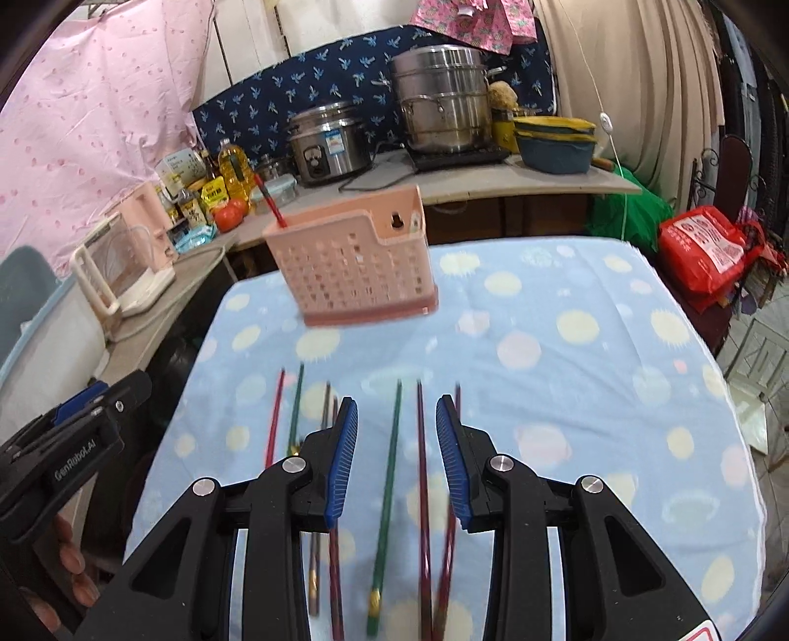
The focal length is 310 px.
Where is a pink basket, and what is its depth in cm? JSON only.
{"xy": [354, 259], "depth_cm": 33.6}
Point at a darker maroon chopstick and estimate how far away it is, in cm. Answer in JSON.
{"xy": [425, 588], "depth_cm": 16.4}
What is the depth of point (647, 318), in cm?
28.9
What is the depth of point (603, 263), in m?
0.386
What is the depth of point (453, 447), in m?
0.090
